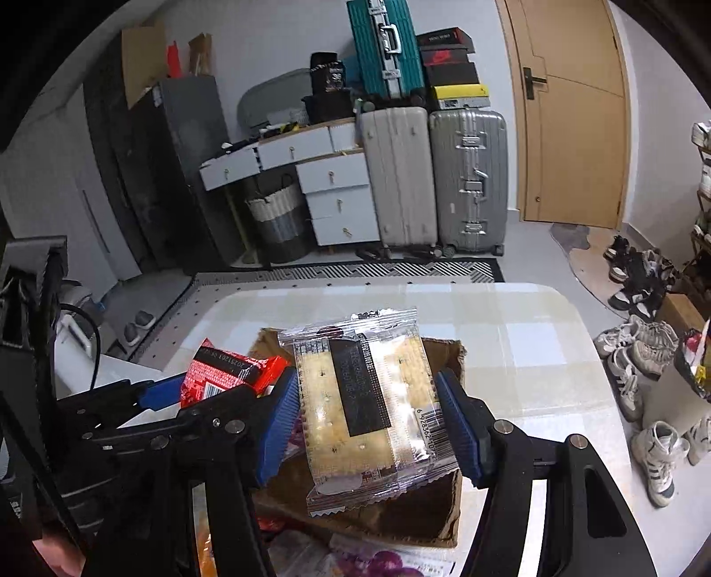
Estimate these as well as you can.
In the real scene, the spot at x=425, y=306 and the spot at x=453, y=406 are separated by 0.332 meters, point to point.
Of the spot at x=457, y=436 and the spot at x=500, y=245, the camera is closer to the spot at x=457, y=436.
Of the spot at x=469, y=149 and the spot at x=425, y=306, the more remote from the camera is the spot at x=469, y=149.
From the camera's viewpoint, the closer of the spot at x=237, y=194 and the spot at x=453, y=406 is the spot at x=453, y=406.
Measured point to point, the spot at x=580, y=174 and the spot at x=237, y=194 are 2.449 meters apart.
